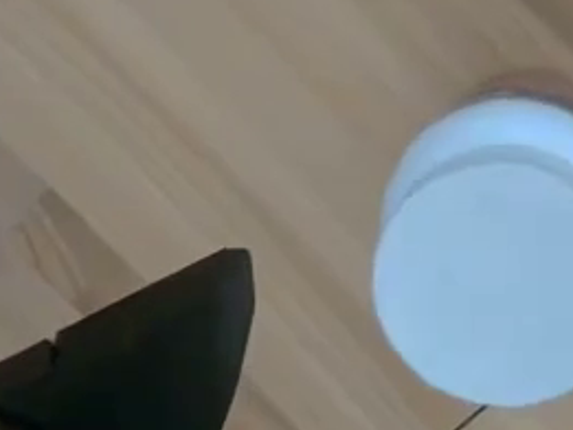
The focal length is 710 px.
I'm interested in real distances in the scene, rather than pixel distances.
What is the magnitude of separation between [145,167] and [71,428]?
25.5cm

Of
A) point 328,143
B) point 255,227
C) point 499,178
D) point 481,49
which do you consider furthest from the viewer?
point 255,227

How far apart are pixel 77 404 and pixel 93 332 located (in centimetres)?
1.4

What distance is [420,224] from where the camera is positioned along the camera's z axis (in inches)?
5.47

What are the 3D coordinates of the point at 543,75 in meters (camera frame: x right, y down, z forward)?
(0.094, -0.051, 0.244)

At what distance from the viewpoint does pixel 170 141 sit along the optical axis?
0.310m

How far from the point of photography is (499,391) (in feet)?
0.469

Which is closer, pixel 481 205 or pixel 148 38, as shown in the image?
pixel 481 205

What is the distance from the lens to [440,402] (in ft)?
0.976

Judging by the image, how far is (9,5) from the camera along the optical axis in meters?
0.320

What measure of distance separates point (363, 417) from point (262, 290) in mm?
70

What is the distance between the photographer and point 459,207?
0.445 feet

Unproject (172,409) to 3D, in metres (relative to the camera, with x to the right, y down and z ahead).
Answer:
(-0.012, 0.022, 0.086)

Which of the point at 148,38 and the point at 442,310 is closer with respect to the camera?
the point at 442,310

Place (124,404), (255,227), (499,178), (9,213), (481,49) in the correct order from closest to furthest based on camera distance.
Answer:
(124,404) → (499,178) → (481,49) → (255,227) → (9,213)

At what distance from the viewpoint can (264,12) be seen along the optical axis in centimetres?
27.8

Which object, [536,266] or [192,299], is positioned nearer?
[192,299]

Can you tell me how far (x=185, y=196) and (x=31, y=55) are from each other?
0.088m

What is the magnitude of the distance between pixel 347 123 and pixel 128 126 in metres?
0.096

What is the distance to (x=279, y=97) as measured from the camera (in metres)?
0.286

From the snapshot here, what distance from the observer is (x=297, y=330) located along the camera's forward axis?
31.2 centimetres

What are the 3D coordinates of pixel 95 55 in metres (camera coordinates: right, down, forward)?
(-0.077, -0.067, 0.312)

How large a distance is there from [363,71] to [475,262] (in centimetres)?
14.8
